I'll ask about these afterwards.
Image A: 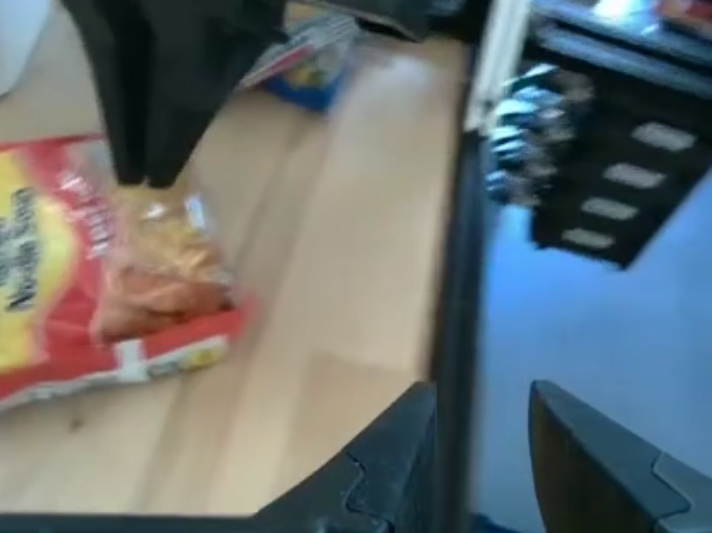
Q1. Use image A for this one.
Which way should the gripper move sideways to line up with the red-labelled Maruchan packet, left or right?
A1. left

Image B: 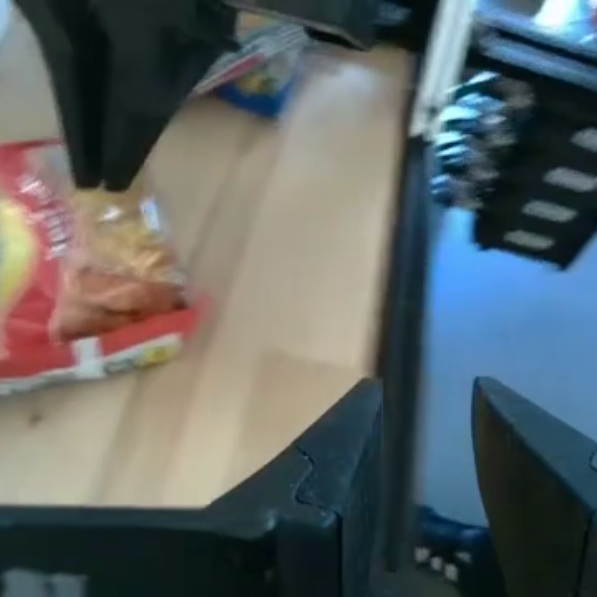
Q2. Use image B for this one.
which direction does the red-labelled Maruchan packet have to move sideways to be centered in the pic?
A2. right

